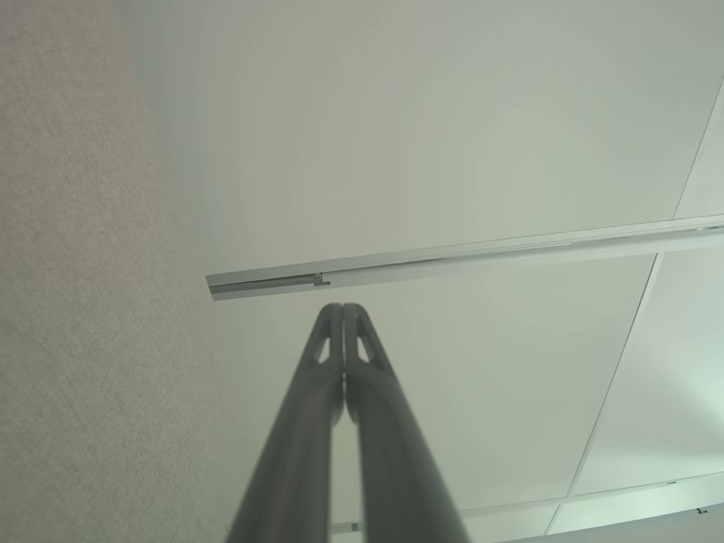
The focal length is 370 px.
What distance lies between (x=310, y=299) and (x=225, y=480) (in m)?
0.432

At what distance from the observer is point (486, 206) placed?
722mm

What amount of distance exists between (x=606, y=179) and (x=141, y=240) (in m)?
0.791

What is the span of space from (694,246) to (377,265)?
673mm

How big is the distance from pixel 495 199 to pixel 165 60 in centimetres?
61.5

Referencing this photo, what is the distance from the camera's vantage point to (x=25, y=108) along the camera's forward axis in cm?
18.1

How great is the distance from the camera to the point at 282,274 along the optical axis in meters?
0.767

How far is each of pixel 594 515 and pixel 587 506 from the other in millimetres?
90

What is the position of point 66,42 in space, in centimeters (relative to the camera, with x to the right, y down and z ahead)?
(-18.8, -14.7, 22.4)

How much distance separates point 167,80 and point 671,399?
142.5 cm

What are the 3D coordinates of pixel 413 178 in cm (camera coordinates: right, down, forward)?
(9.5, -17.3, 69.1)

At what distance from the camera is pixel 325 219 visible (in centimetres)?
71.9

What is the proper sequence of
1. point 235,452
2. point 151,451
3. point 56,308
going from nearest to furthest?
point 56,308 → point 151,451 → point 235,452

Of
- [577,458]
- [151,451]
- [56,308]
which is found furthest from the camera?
[577,458]

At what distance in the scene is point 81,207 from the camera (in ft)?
0.704

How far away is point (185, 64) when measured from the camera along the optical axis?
0.575 meters

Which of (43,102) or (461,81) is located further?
(461,81)

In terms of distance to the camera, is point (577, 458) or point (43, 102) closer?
point (43, 102)

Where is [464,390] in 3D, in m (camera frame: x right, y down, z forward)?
(0.261, 0.304, 0.932)

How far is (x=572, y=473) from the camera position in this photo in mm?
1145

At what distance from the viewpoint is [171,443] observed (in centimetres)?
27.8

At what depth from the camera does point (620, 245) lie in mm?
756

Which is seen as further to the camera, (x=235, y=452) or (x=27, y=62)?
(x=235, y=452)
